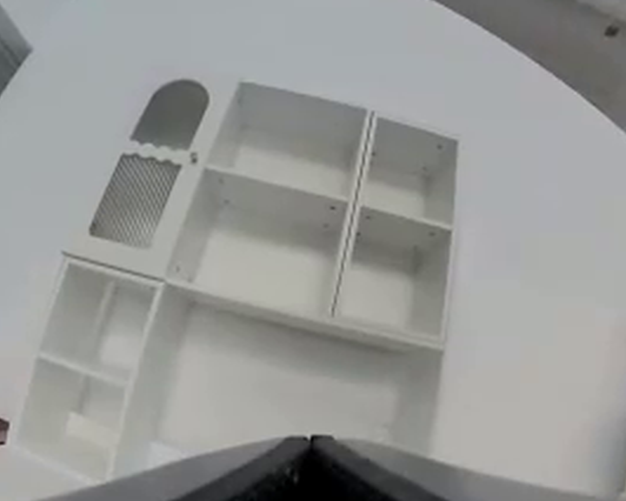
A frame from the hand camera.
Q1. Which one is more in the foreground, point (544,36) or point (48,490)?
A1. Point (48,490) is closest.

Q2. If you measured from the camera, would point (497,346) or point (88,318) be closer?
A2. Point (88,318) is in front.

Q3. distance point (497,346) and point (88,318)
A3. I get 125.9 centimeters.

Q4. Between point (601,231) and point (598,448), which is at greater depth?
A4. Point (601,231) is further.

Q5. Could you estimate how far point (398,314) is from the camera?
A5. Close to 106.4 centimeters.

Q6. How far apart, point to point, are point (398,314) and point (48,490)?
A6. Around 100.4 centimeters.

